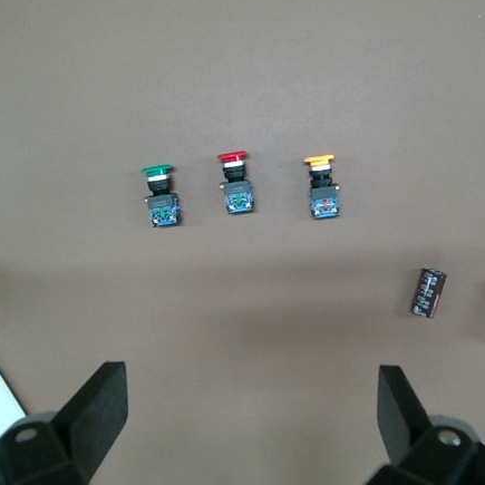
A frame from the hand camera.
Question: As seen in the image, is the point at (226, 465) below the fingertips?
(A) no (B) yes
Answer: (B)

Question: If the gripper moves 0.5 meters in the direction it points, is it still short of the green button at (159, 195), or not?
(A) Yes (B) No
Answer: (B)

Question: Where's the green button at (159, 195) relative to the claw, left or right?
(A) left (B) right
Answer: (A)

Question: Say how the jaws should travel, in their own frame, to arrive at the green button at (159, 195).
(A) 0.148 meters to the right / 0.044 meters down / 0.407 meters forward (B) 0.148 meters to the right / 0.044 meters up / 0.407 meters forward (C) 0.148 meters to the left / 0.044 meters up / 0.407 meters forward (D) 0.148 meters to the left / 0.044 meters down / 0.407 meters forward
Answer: (C)

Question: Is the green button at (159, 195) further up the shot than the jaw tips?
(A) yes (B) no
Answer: (A)

